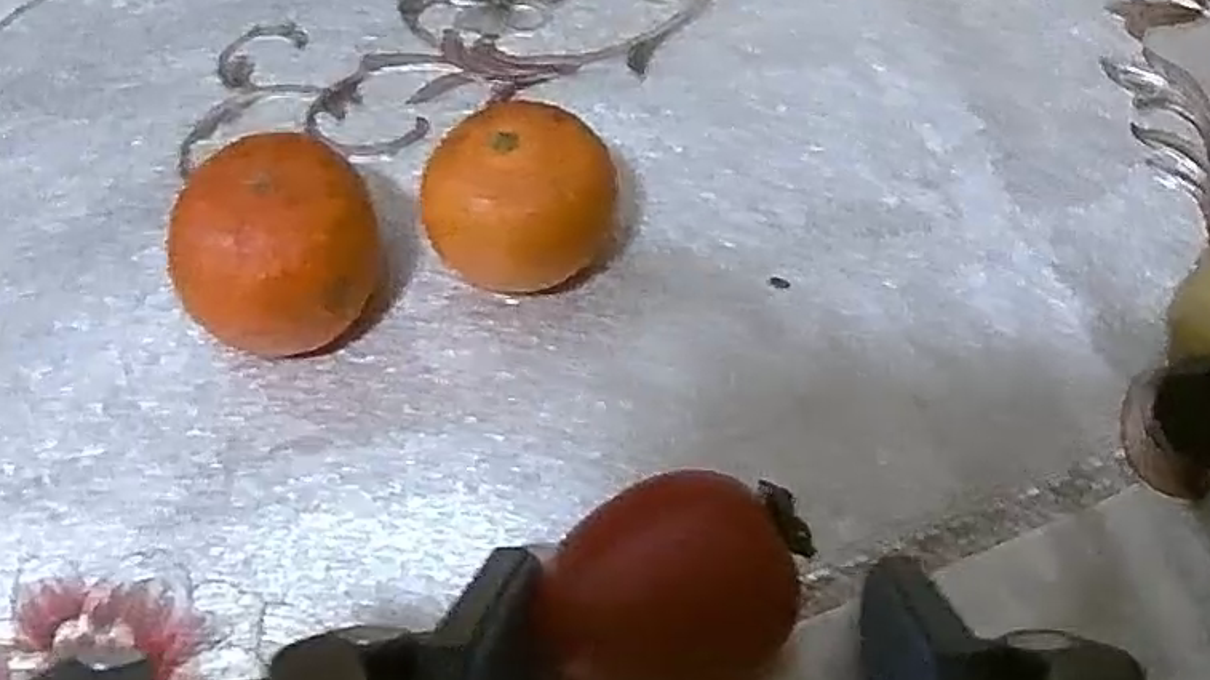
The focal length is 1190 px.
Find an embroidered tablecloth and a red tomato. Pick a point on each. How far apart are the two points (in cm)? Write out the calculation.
Embroidered tablecloth: at (855, 184), depth ~ 20.3 cm
Red tomato: at (672, 589), depth ~ 14.1 cm
Gap in the image plane ~ 6.3 cm
Depth gap = 20.3 - 14.1 = 6.2 cm
Distance = sqrt(gap in the image plane**2 + depth gap**2) = sqrt(6.3**2 + 6.2**2) = 8.8 cm
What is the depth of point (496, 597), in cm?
13.0
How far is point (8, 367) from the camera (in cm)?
18.1
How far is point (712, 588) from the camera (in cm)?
14.2
